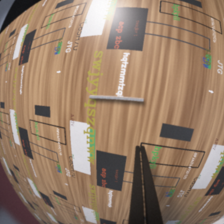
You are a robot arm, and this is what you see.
Point (199,116) lies at roughly 4.0 inches from the camera.
In camera coordinates, point (38,170) has a depth of 7.8 inches.
The picture puts point (147,46) at a depth of 4.3 inches.
